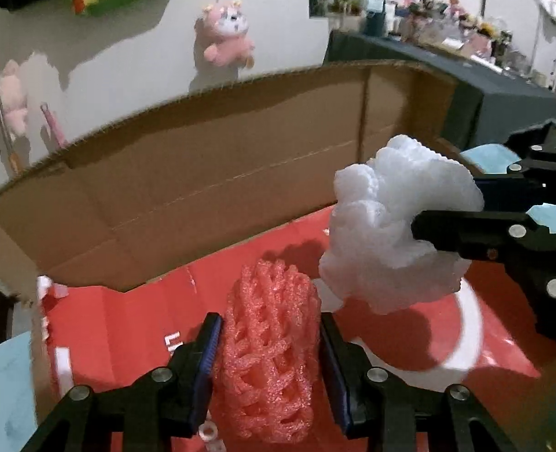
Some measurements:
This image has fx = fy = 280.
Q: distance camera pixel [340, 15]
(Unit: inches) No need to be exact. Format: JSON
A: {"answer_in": 34}
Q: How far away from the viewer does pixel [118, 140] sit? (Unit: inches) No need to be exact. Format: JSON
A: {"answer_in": 5}
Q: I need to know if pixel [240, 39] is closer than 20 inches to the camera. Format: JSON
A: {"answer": false}
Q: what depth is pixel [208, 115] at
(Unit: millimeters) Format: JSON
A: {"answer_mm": 157}
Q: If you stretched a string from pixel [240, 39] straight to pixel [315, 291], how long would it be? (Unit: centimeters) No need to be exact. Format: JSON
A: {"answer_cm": 89}
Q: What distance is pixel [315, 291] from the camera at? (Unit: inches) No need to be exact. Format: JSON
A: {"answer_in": 5}
